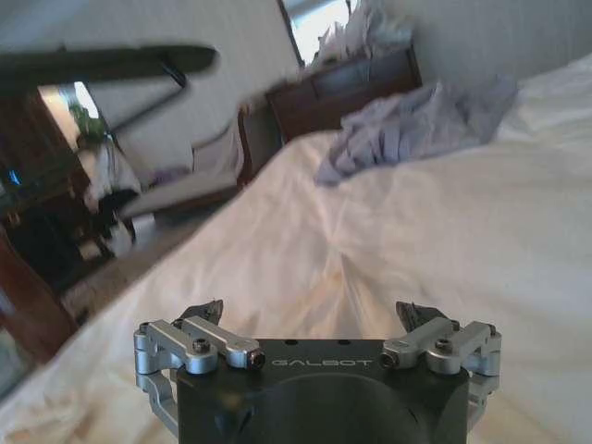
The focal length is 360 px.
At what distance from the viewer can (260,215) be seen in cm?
83.6

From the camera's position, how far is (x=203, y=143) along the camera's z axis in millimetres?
3629

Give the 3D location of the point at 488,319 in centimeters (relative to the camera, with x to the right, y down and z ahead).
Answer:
(18.5, 8.9, 33.7)

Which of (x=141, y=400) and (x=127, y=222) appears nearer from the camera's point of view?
(x=141, y=400)

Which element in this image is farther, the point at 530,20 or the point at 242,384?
the point at 530,20

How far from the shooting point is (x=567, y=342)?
0.929 feet

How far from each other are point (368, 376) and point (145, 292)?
1.991 feet

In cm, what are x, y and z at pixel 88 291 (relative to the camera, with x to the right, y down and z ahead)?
(-155.1, 50.9, 274.8)

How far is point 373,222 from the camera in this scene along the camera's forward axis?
58.3 cm

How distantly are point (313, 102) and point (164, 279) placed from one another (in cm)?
237.9

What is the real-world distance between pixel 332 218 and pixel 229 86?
3.04m

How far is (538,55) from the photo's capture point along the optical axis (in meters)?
2.57

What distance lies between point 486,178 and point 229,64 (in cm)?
312.8

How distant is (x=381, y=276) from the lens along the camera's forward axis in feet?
1.46

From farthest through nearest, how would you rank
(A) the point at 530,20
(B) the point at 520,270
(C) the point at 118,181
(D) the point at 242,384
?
1. (C) the point at 118,181
2. (A) the point at 530,20
3. (B) the point at 520,270
4. (D) the point at 242,384

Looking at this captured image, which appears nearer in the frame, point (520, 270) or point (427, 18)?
point (520, 270)

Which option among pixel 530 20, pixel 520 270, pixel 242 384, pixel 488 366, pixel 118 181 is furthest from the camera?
pixel 118 181

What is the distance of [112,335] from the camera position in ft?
1.84

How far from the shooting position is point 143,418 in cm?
35.9

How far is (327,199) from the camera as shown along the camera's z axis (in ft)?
2.47

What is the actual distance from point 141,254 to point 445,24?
118.92 inches

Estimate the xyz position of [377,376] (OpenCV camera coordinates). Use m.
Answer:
(0.027, 0.047, 0.113)

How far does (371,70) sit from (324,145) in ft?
5.03
